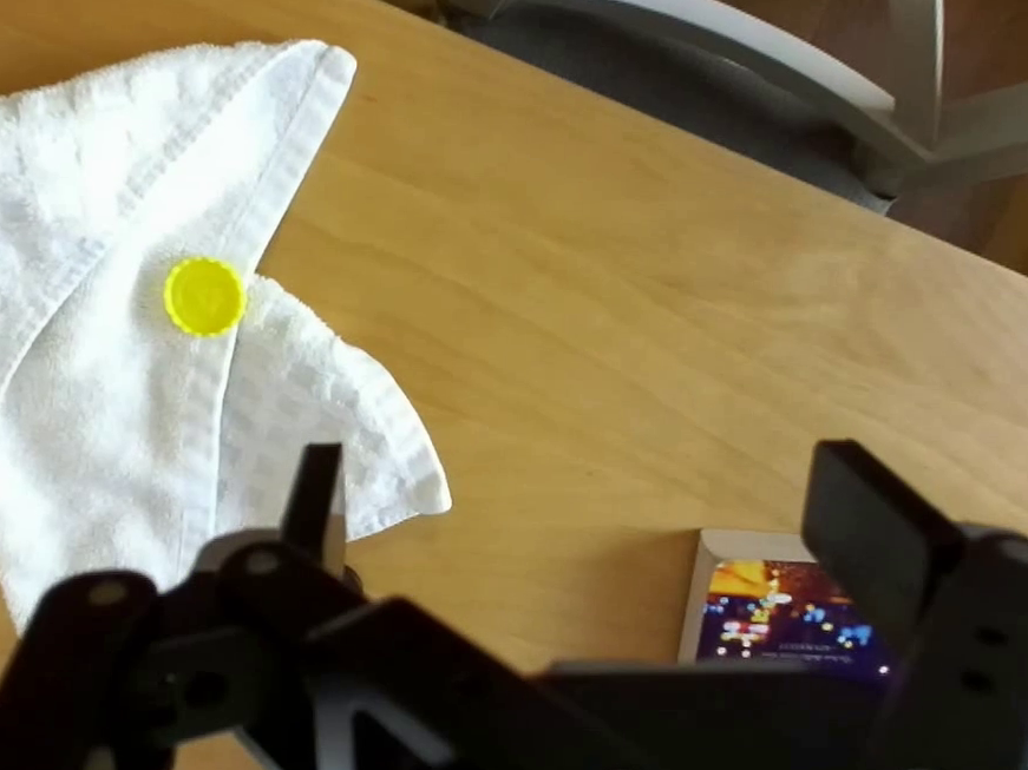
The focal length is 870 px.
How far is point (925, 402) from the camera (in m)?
0.383
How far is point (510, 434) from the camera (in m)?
0.378
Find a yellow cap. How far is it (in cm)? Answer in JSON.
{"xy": [205, 291], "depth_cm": 33.3}
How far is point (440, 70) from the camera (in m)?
0.340
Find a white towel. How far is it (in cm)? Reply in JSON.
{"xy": [116, 427], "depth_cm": 34.9}
